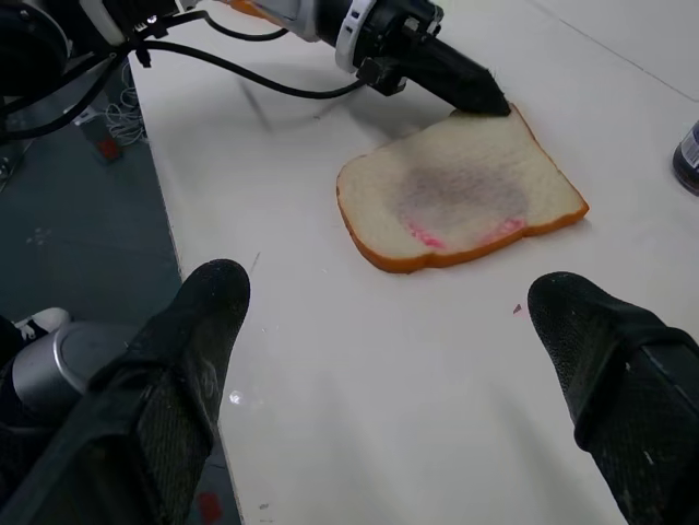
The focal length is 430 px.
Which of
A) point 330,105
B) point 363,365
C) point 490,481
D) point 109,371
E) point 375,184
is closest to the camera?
point 109,371

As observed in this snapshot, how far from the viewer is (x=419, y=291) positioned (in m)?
0.242

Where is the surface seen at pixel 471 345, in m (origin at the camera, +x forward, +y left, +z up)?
(0.221, -0.065, -0.042)

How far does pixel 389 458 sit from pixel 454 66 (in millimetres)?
237

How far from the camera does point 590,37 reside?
0.383m

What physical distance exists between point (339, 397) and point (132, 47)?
0.263 m

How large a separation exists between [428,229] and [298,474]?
0.149 m

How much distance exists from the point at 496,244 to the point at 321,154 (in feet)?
0.461

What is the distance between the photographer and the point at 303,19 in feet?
0.945

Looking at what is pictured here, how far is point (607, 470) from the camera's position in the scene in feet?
0.244

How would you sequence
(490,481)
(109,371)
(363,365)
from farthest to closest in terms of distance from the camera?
(363,365), (490,481), (109,371)

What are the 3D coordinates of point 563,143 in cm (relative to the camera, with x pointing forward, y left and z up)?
(30.2, -15.5, 8.4)

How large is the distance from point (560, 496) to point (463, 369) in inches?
2.56

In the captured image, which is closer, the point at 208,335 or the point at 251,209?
the point at 208,335

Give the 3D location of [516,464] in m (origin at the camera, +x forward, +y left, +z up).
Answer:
(0.187, -0.075, -0.088)

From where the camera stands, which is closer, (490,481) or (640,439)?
(640,439)

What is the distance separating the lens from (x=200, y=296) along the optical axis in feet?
0.276

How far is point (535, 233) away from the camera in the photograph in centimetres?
25.6

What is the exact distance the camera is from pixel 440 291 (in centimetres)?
24.0

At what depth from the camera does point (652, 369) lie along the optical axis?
0.208 feet

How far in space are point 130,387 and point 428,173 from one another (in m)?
0.248

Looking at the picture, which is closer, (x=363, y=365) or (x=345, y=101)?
(x=363, y=365)

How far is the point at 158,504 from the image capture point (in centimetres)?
6.2
